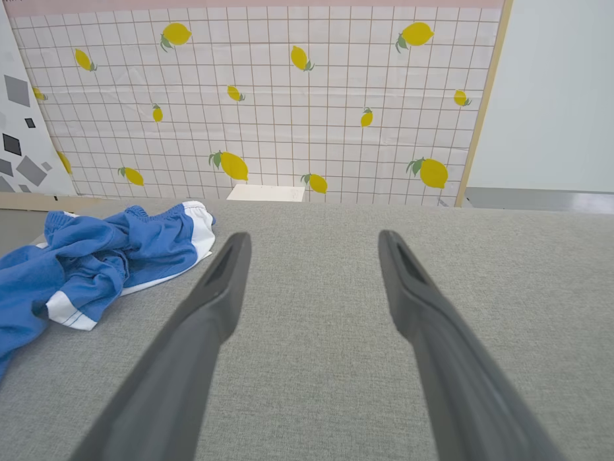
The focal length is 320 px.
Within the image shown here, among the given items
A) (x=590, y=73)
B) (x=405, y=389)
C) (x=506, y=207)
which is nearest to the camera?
(x=405, y=389)

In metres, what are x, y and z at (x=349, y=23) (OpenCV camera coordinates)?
(0.100, -0.489, 0.733)

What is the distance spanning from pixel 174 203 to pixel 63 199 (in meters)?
0.92

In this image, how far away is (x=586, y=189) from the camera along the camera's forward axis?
107.0cm

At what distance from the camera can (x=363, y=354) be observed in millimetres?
245

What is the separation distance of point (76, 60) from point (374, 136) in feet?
2.74

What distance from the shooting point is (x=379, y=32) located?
73.8cm

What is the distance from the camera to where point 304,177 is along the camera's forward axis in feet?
3.15

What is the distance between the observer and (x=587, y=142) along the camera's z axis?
980mm

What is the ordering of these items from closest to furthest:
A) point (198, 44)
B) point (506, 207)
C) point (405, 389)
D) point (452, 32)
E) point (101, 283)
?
point (405, 389)
point (101, 283)
point (452, 32)
point (198, 44)
point (506, 207)

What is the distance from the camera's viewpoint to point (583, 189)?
1071 millimetres

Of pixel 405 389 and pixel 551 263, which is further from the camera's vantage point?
pixel 551 263

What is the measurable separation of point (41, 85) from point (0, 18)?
18.1 centimetres

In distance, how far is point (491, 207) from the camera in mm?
1148

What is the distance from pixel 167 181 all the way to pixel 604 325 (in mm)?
1049

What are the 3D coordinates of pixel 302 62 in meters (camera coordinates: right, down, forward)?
(-0.013, -0.423, 0.786)

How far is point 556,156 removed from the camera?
3.324 ft

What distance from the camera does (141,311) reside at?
0.28m

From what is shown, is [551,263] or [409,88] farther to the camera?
[409,88]

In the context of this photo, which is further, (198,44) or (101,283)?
(198,44)

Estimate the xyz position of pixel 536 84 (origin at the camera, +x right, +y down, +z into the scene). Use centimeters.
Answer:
(66.2, -42.2, 90.0)

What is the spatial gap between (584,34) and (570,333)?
986 mm

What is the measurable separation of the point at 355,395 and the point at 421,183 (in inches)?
32.18
